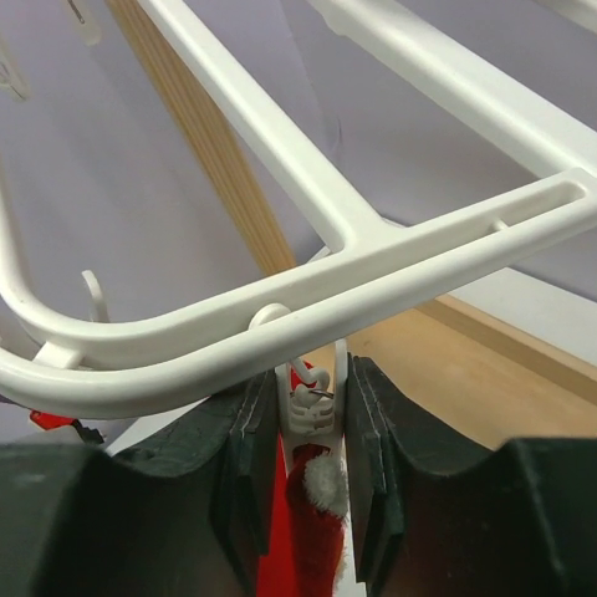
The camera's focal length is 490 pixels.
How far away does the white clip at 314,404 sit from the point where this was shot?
approximately 11.6cm
